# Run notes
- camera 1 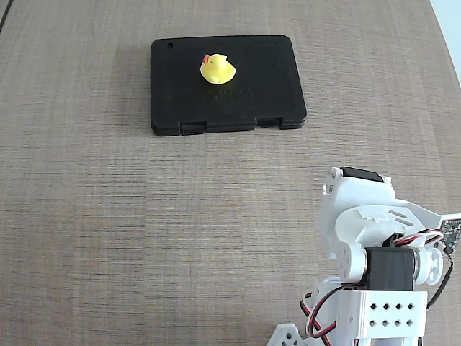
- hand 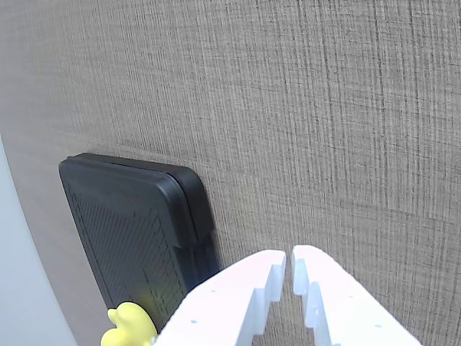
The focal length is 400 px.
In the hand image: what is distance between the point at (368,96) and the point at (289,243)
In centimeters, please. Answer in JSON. {"value_cm": 5.9}
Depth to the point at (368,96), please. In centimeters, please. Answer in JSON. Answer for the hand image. {"value_cm": 9.3}
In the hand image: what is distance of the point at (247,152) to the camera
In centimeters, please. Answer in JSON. {"value_cm": 12.6}
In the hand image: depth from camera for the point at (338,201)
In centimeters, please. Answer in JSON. {"value_cm": 11.1}
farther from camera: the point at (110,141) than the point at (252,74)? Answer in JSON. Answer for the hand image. {"value": true}
